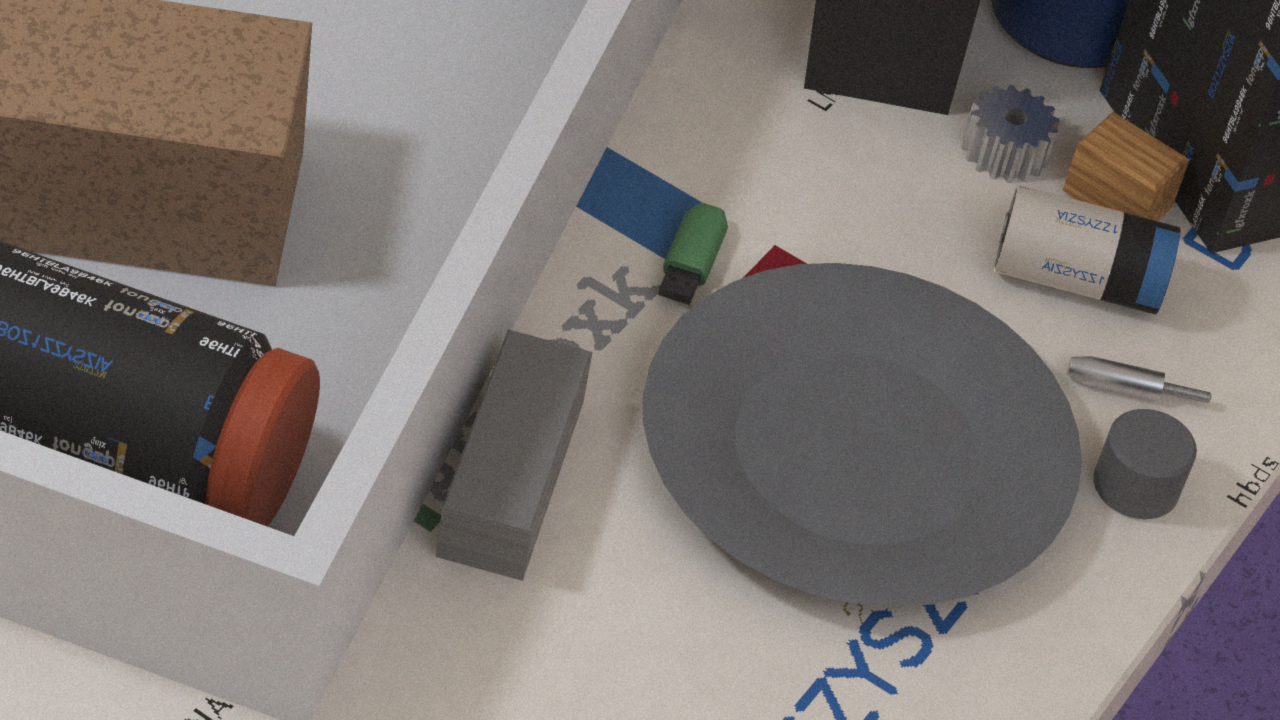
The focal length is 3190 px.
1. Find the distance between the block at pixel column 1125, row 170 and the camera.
117.4 cm
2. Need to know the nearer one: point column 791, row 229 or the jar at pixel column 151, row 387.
The jar at pixel column 151, row 387
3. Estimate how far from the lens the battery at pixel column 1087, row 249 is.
114.4 cm
